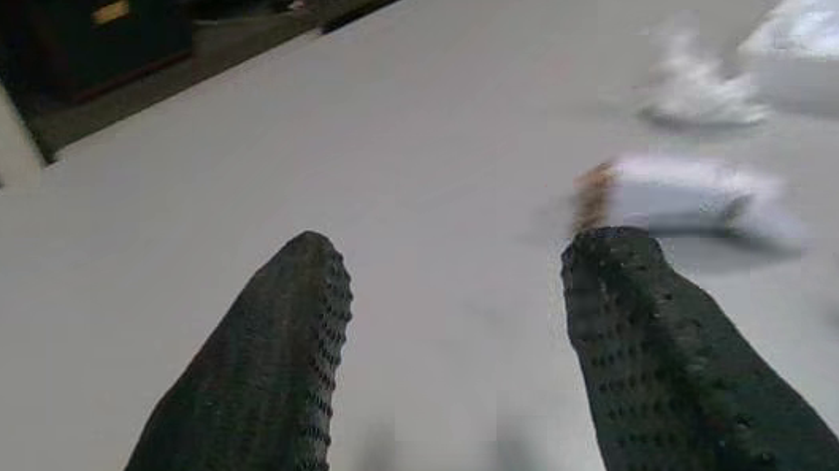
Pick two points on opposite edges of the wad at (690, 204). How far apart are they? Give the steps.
Actual size ≈ 3.4 cm
Endpoints: (688, 235), (695, 159)
Size in the image = √((695 − 688)² + (235 − 159)²) = 76 px
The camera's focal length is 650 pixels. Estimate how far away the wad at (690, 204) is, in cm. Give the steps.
Distance = focal length × actual size / size in the image = 650 × 3.4 / 76 = 29.1 cm
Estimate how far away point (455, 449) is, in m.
0.229
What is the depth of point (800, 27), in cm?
44.1
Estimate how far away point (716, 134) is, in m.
0.364
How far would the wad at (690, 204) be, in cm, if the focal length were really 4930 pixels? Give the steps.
Distance = focal length × actual size / size in the image = 4930 × 3.4 / 76 = 220.6 cm
